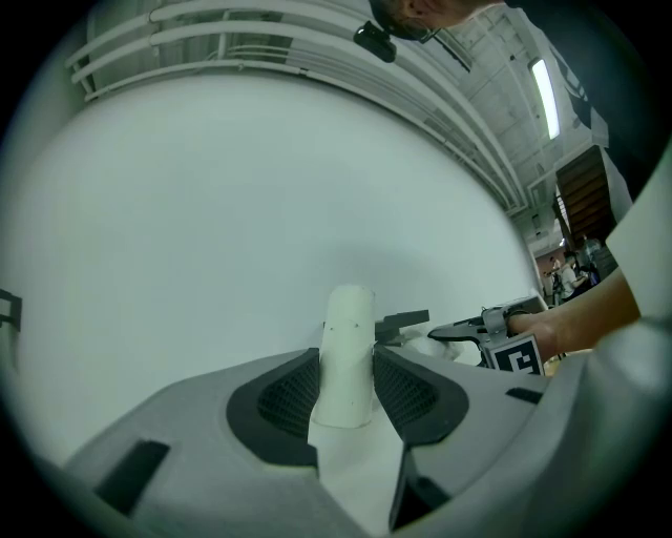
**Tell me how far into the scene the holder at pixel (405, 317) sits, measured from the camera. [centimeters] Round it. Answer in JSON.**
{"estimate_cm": 24}

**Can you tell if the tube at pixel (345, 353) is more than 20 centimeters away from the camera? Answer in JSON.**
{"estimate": false}

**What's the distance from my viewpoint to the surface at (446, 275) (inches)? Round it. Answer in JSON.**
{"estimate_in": 18}

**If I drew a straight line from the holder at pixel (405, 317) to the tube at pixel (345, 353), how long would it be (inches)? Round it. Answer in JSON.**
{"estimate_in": 7}

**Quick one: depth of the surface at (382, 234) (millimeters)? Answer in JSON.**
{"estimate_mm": 402}

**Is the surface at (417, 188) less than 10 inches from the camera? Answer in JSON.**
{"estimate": false}

